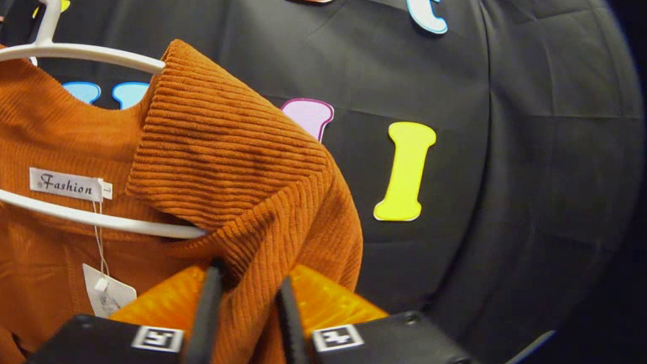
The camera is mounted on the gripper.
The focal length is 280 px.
Question: What's the camera depth reading for the surface at 408,283? Measure in cm. Roughly is fine.
Answer: about 80 centimeters

Question: Identify the one closer to the camera: the surface at 273,39 or the surface at 414,25.
Answer: the surface at 273,39

Question: What's the distance to the surface at 404,111 from the camera position? Measure in cm. Roughly is fine.
Answer: about 70 centimeters

Question: If I'm looking through this camera, how far away is the surface at 341,72? Measure in cm. Roughly is fine.
Answer: about 64 centimeters

